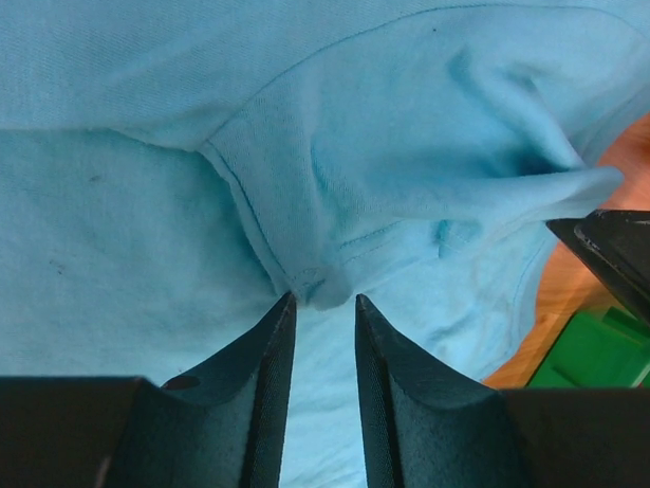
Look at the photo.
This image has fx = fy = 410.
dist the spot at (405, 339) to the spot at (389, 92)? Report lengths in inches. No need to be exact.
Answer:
3 in.
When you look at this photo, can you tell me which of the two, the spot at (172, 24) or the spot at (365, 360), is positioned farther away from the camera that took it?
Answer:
The spot at (365, 360).
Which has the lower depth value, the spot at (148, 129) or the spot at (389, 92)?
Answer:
The spot at (148, 129).
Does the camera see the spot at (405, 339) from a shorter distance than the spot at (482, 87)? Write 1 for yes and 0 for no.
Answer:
1
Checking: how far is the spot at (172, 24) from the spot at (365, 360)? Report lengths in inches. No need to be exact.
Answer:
4 in.
